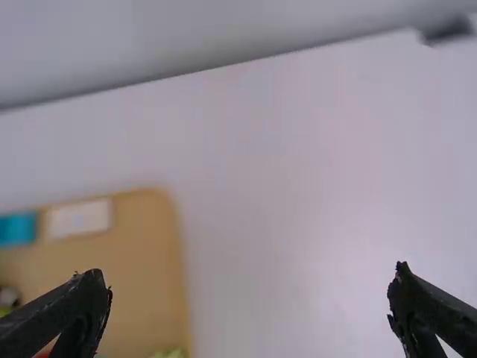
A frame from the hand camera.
### What is the lateral distance, with direction, from the gripper tips to the blue block at <15, 229> in centimeters?
left by 23.7 cm

### From the tips of the fingers, how far is it to the white block at <77, 218> in centimeters?
approx. 27.7 cm

### Camera distance of the blue block at <15, 229> in centimeters?
approx. 29.7 cm

